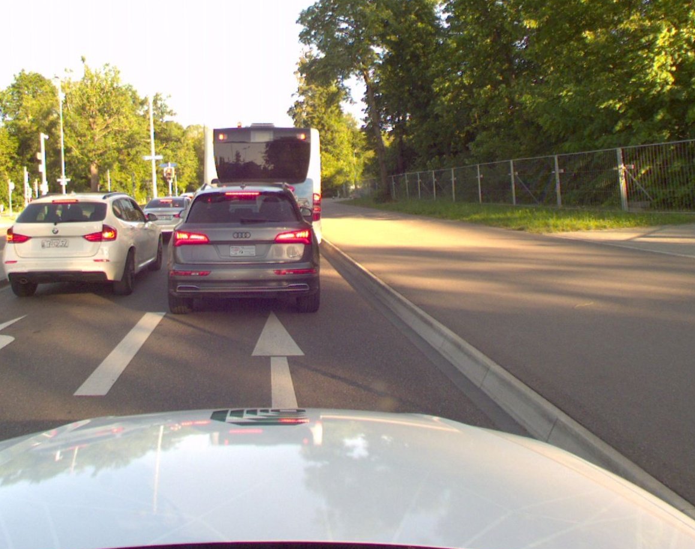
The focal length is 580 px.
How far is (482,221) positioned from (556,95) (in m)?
5.73

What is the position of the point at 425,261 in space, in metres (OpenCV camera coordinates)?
(1.27, -0.25, 10.50)

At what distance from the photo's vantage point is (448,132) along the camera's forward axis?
1393 inches

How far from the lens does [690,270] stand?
8636 mm

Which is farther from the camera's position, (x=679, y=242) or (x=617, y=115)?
(x=617, y=115)

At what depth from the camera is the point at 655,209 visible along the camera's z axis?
1728 centimetres

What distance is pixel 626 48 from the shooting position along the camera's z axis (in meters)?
19.1

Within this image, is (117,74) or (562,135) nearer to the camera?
(562,135)

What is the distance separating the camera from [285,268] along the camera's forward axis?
21.9 feet

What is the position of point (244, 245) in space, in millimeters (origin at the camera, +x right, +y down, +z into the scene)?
(-1202, -331, 6587)

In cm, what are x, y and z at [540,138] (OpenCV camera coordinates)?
(760, -552, 2462)

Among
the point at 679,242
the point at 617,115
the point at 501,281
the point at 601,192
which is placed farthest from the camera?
the point at 601,192

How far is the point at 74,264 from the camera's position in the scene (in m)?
7.44

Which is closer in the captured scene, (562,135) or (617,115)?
(617,115)

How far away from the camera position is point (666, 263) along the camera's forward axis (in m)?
9.41

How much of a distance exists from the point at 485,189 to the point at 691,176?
39.0 feet

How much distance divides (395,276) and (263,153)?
15.2 ft

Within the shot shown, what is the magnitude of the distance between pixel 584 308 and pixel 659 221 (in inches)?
406

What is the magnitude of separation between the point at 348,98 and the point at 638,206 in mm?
29136

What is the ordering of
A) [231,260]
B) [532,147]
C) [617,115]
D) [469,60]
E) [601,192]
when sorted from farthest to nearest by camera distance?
[469,60]
[532,147]
[601,192]
[617,115]
[231,260]

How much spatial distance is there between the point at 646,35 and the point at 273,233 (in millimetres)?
17675

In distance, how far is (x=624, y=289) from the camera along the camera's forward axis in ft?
24.9

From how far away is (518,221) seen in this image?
57.7 feet
